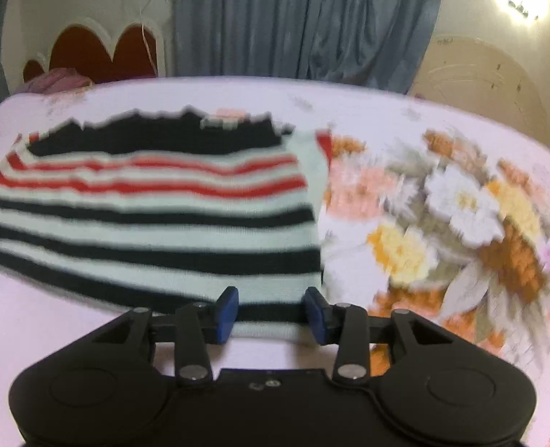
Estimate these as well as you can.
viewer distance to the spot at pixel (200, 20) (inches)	46.0
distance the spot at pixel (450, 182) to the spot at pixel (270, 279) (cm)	27.6
